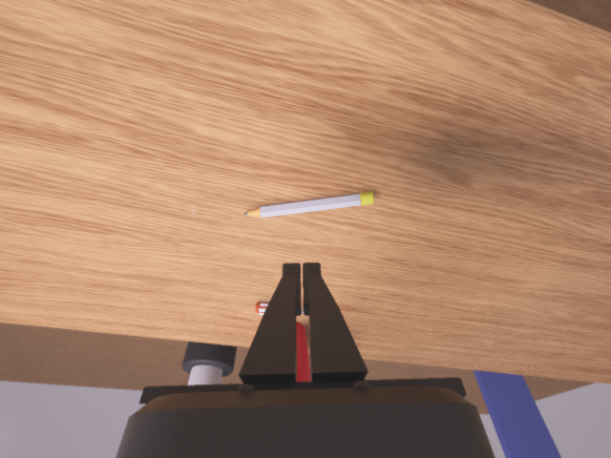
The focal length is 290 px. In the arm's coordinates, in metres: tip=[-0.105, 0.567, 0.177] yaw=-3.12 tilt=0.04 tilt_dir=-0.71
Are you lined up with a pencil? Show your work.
Pencil: pixel (313, 204)
Spot straight below the gripper: (303, 144)
Offset right in the picture ≈ 0.008 m
Offset up in the picture ≈ -0.050 m
Picture right, in the arm's axes = (cos(yaw), sin(yaw)) = (cos(-3.12), sin(-3.12)) = (-1.000, -0.022)
Picture up, in the arm's axes = (-sin(yaw), cos(yaw)) = (0.022, -1.000)
Move = offset right · picture right + offset up · picture up = 0.008 · (-1.000, -0.022) + (-0.050) · (0.022, -1.000) = (-0.009, 0.050) m
Target = tip + move = (-0.105, 0.567) + (-0.009, 0.050) = (-0.114, 0.617) m
Length of the move = √((-0.009)² + 0.050²) = 0.051 m
Lined up (within 0.02 m)? 0.051 ≥ 0.02, so no
